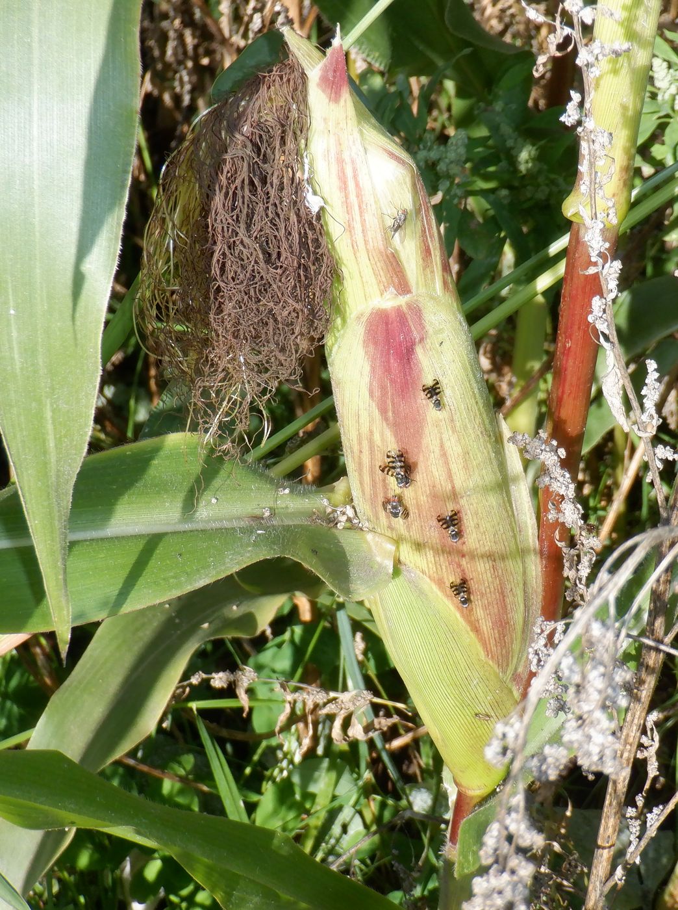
### Can you estimate how wide the plant stem at (569, 398) actually is in m?
approx. 0.01 m

### Depth estimate for the plant stem at (569, 398), please. Report lengths in m.
approx. 0.36 m

